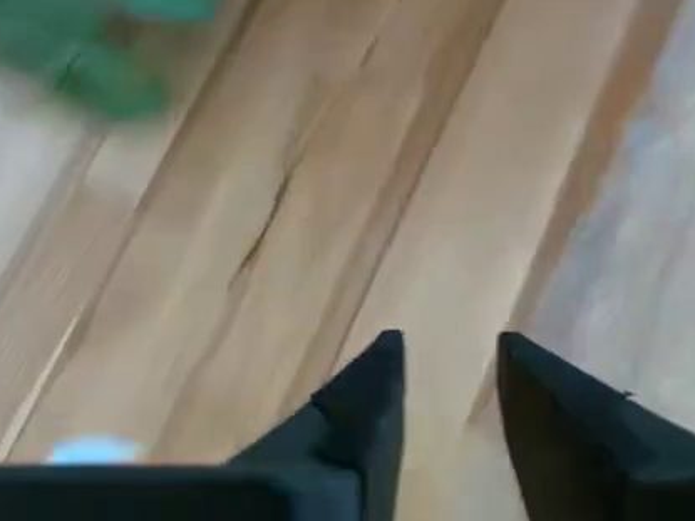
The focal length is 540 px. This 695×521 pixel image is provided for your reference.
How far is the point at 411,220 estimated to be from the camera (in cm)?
27.9

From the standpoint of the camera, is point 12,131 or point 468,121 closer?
point 468,121

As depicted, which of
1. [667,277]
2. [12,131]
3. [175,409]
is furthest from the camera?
[12,131]

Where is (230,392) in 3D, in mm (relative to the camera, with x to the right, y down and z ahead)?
(-59, 67, 282)

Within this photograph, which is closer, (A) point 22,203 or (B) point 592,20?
(B) point 592,20

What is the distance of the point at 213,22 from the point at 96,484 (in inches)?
13.99

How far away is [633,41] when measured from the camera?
26.8cm

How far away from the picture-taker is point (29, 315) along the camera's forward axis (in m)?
0.327

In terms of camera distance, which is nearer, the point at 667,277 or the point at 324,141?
the point at 667,277

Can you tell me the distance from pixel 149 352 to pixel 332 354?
10.2 cm

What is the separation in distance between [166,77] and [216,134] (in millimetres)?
56

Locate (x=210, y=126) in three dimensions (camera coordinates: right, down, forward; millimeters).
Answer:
(-79, -78, 327)

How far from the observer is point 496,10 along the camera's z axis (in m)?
0.294

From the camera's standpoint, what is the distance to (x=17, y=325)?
32.7 cm

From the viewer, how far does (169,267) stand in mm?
311

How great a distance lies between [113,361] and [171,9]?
18.9 centimetres

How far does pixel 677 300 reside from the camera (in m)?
0.233

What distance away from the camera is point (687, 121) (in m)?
0.250

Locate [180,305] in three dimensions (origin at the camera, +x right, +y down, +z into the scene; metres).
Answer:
(-0.089, 0.024, 0.303)

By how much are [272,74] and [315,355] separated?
0.167m

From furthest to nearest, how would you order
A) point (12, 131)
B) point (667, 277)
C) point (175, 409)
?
1. point (12, 131)
2. point (175, 409)
3. point (667, 277)

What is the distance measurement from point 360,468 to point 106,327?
0.940ft

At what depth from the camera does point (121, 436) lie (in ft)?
0.961
